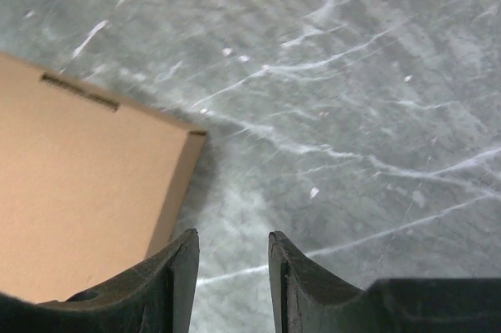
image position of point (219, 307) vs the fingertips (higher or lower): lower
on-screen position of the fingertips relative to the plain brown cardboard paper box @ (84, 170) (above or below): below
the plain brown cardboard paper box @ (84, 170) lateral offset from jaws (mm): left: 85
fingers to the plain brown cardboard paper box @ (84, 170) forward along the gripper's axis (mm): 40
